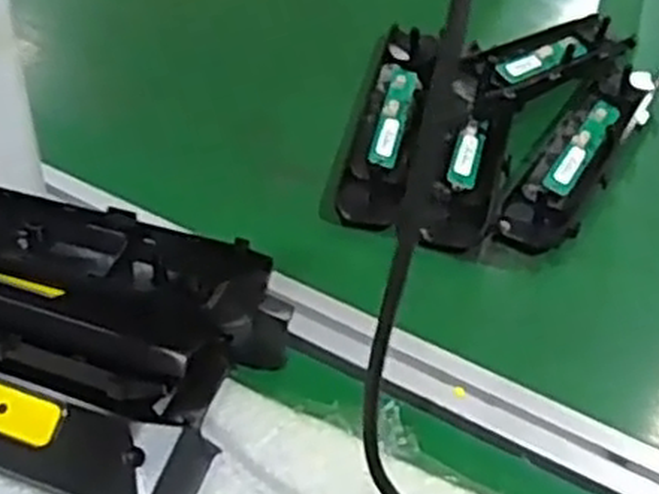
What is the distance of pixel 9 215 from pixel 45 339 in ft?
0.304

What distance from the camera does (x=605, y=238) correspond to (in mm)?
627

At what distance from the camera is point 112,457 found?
1.422 feet

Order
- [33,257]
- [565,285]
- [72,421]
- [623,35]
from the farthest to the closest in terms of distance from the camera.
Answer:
[623,35], [565,285], [33,257], [72,421]

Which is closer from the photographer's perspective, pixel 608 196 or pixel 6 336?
pixel 6 336

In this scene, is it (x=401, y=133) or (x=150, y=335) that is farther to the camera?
(x=401, y=133)

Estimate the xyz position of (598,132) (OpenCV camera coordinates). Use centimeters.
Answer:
(21.5, -9.2, 70.6)

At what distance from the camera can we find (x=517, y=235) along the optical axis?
0.615 m

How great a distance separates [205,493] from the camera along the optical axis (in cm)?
44.9

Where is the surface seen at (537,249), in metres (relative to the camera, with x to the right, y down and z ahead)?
(0.145, 0.002, 0.615)

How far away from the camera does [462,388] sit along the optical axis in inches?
20.62

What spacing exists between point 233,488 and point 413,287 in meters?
0.197

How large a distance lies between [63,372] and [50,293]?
50 mm

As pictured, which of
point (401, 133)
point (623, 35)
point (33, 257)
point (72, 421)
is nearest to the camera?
point (72, 421)

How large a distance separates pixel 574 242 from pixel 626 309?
58 millimetres

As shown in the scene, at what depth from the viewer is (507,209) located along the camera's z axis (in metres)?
0.634

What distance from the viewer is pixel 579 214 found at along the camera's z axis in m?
0.642

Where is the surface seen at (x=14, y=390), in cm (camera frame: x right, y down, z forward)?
(-16.0, 7.3, 45.5)

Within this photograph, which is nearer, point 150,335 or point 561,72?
point 150,335

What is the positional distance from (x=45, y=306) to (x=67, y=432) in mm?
66

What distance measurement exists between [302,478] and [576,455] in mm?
154

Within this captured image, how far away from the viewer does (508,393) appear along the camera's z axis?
20.57 inches

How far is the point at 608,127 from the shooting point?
2.310 ft
